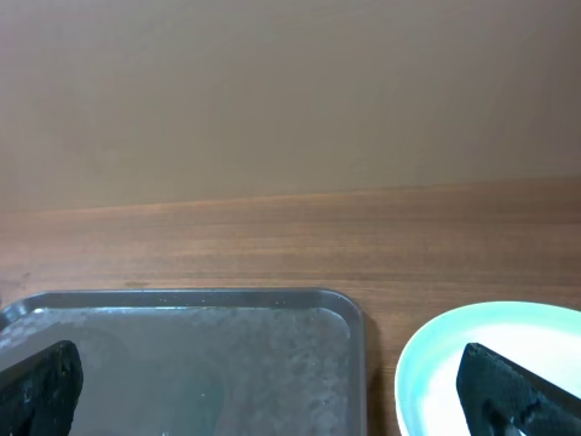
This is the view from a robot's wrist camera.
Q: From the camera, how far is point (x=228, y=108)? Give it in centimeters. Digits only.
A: 57.4
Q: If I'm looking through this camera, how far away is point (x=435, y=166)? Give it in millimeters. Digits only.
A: 565
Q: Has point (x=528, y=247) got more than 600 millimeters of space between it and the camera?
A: No
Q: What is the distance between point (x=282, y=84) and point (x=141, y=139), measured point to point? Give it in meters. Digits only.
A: 0.253
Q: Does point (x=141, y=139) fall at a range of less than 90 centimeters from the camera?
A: Yes
